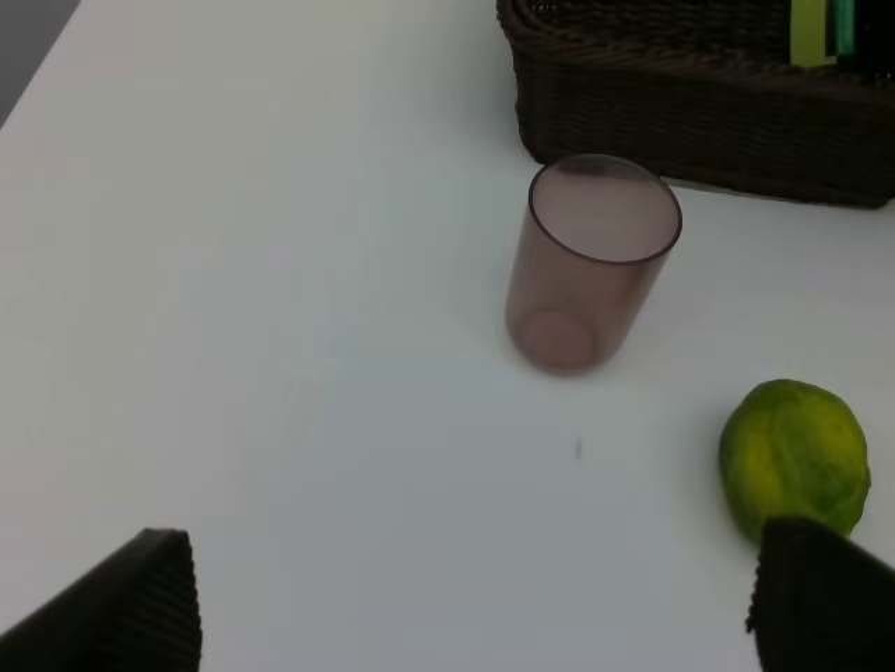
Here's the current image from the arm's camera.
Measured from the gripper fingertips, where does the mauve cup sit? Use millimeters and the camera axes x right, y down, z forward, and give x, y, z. [67, -85, 282]
